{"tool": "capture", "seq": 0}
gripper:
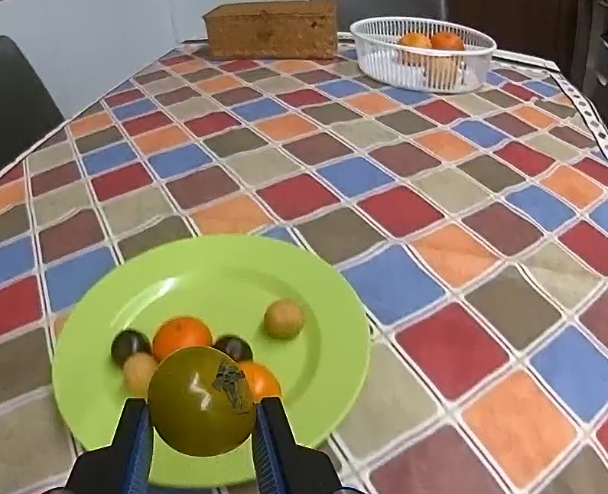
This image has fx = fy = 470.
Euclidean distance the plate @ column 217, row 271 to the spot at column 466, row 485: 9.7 inches.
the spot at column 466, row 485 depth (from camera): 9.6 inches.
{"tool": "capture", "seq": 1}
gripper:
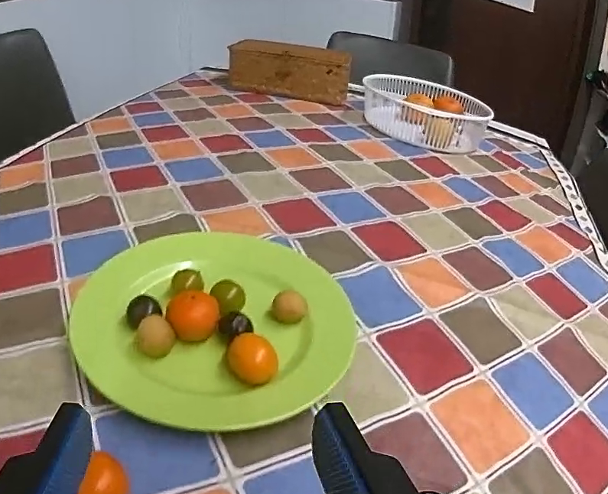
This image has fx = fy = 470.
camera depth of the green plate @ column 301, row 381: 12.3 inches.
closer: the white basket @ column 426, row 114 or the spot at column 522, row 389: The spot at column 522, row 389.
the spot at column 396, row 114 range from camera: 31.9 inches.
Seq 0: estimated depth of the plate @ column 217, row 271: 14.8 inches.
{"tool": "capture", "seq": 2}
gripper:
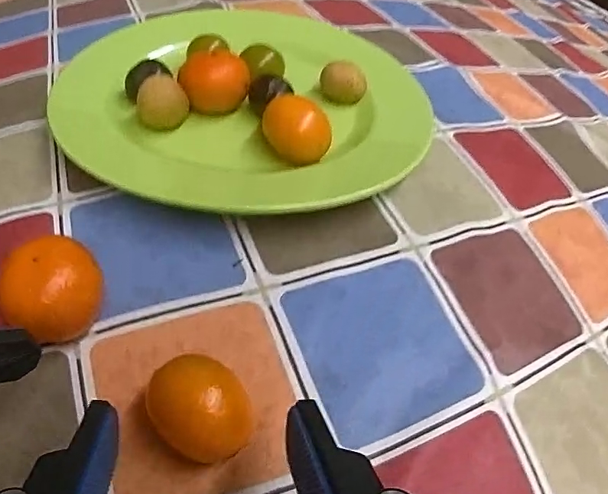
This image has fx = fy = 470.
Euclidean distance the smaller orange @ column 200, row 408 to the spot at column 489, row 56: 16.1 inches.
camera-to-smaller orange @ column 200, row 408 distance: 5.0 inches.
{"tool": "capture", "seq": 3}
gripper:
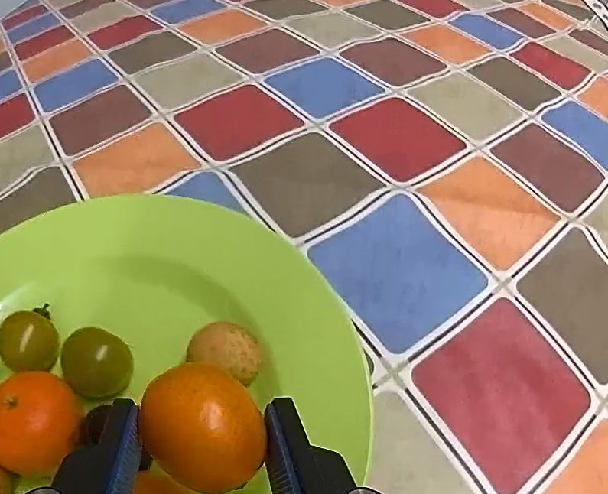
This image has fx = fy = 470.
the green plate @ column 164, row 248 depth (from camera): 8.3 inches.
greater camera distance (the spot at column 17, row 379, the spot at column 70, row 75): The spot at column 70, row 75.
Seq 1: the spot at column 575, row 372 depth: 15.1 inches.
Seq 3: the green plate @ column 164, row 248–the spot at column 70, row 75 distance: 10.4 inches.
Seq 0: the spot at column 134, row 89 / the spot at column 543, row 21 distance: 80.4 inches.
